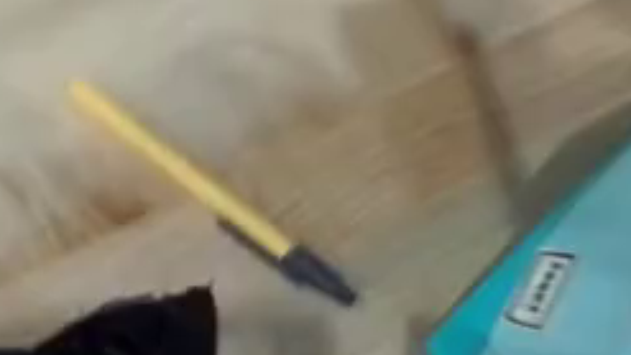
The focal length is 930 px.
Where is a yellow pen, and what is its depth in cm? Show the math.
Position in the image: (305, 269)
Opposite edges: (70, 90), (351, 303)
Size in pixels = sqrt((351 - 70)^2 + (303 - 90)^2) = 353 px
Physical size ≈ 14.5 cm
Distance = focal length * physical size / size in pixels = 930 * 14.5 / 353 = 38.2 cm
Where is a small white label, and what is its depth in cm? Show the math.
Position in the image: (537, 297)
Opposite edges: (520, 326), (557, 253)
Size in pixels = sqrt((557 - 520)^2 + (326 - 253)^2) = 82 px
Physical size ≈ 3.2 cm
Distance = focal length * physical size / size in pixels = 930 * 3.2 / 82 = 36.3 cm
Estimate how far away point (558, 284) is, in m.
0.347
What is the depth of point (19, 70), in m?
0.387
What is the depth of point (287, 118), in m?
0.397
